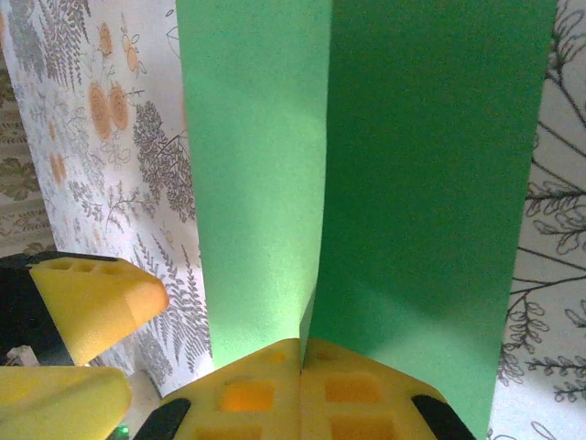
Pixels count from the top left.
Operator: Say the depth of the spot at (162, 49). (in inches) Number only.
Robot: 6.7
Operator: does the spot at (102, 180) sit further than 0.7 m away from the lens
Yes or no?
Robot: no
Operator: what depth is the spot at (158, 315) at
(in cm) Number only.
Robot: 26.9
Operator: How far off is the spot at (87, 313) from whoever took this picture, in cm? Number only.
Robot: 17.6
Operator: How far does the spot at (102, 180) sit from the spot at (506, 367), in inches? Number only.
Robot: 11.9
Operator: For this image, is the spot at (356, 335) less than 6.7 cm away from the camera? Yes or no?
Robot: no
